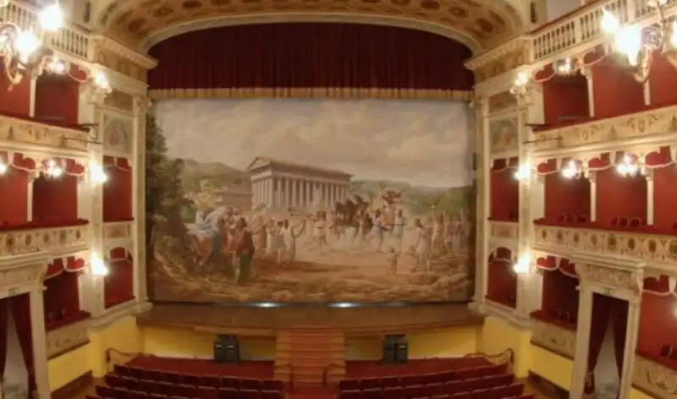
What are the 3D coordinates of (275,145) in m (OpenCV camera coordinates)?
(-1.94, -1.65, 17.81)

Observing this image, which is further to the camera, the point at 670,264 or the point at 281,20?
the point at 281,20

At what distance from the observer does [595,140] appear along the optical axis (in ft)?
40.7

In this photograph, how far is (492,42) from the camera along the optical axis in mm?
16531

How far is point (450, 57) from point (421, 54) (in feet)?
2.96

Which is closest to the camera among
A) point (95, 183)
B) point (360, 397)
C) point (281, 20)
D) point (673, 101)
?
point (673, 101)

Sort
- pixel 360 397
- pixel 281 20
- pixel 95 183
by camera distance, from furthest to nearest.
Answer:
1. pixel 281 20
2. pixel 95 183
3. pixel 360 397

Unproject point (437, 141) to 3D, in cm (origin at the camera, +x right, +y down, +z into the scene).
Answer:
(308, -179, 1791)

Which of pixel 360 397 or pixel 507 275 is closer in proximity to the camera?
pixel 360 397

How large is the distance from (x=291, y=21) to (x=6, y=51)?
40.8 feet

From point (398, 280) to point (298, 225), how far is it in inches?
138

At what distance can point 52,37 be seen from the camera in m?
12.9

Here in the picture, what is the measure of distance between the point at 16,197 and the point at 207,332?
18.5ft

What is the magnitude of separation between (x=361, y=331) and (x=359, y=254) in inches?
130

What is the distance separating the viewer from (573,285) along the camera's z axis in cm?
1447

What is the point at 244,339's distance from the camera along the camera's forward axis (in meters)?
15.9

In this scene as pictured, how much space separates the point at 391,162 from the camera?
17.9 m

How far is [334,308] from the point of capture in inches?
687

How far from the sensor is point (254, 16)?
690 inches

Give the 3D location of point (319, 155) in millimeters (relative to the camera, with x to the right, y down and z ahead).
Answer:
(-587, -1344, 17844)

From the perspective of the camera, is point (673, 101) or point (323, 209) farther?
point (323, 209)

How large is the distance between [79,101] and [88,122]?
1.90 ft

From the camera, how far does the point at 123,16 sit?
15328 mm
